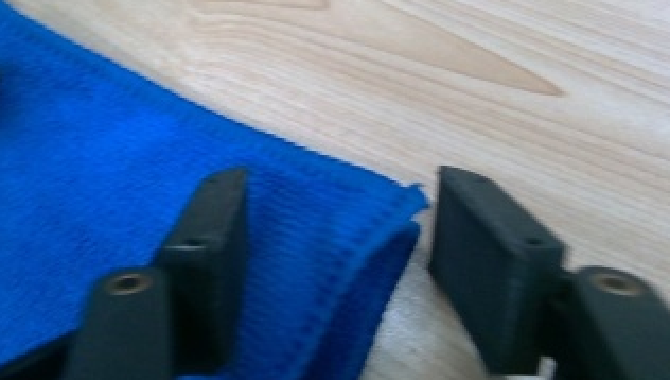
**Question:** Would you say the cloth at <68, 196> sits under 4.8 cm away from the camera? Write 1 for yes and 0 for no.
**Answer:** 0

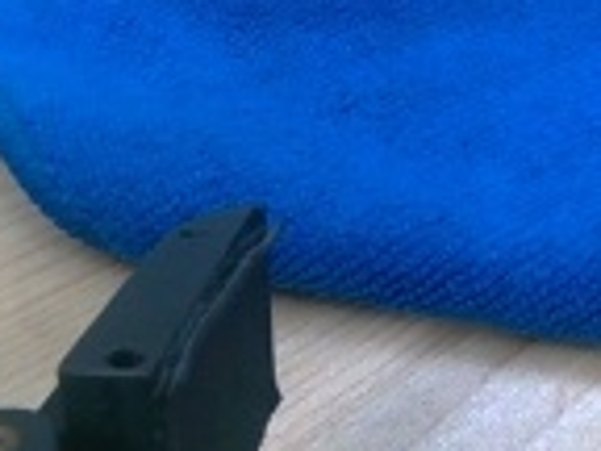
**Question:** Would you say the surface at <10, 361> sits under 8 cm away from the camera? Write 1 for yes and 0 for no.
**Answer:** 0

